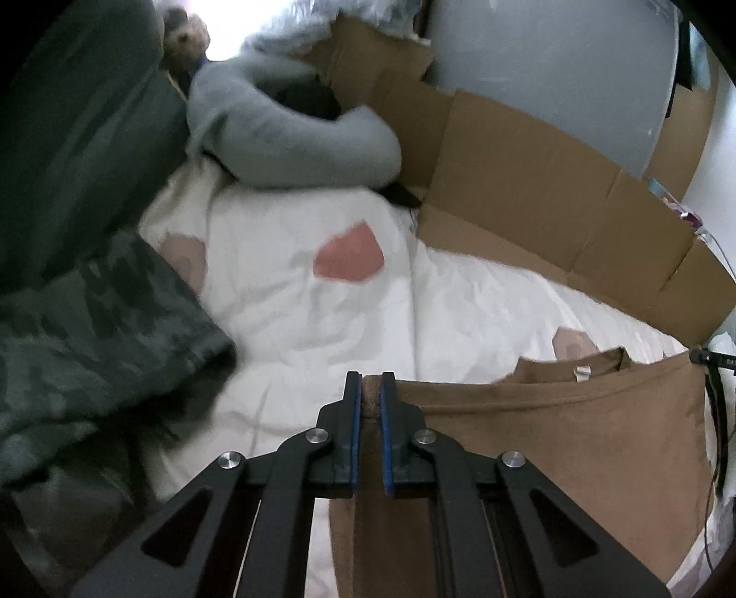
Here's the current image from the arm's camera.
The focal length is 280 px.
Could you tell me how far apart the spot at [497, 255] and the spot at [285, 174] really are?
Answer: 36.1 cm
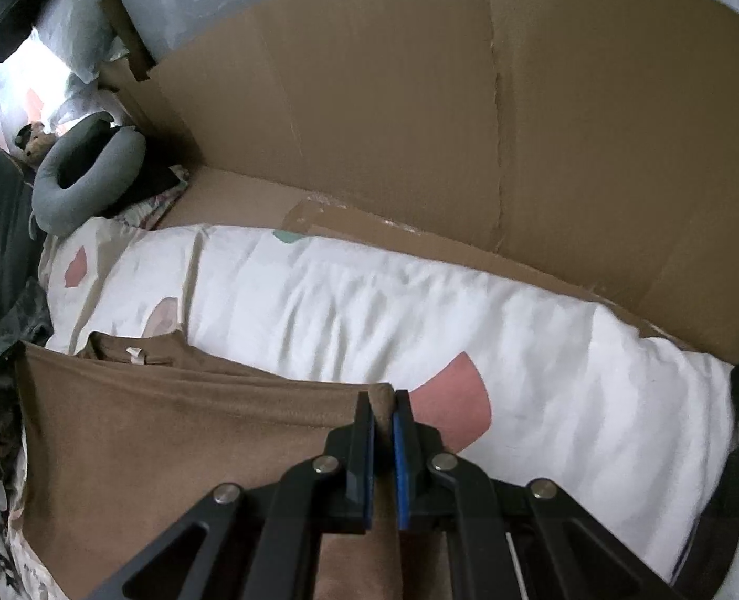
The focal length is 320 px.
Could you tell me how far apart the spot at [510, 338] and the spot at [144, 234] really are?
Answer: 51.1 cm
